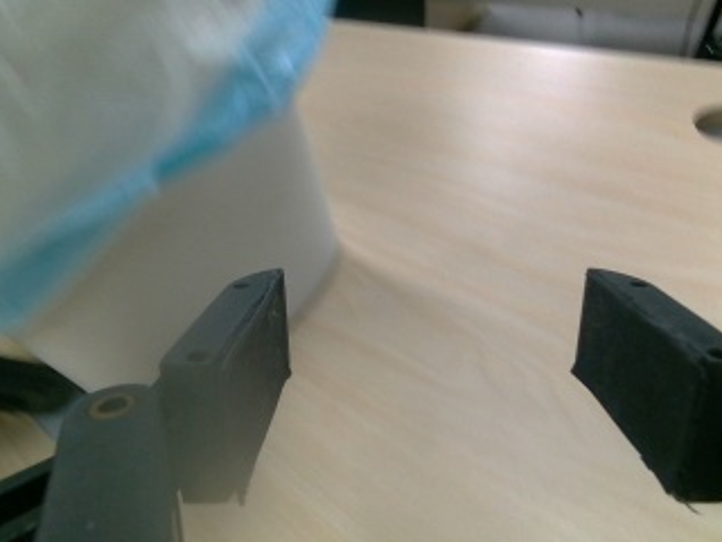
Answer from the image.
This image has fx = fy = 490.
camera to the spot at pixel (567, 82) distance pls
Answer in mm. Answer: 430 mm
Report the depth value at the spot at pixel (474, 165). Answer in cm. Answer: 37.7 cm
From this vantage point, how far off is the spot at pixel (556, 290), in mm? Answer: 283 mm
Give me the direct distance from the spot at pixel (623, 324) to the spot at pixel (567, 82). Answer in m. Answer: 0.416 m
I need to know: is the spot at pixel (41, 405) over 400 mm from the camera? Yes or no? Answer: No
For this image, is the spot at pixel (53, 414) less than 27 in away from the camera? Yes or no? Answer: Yes
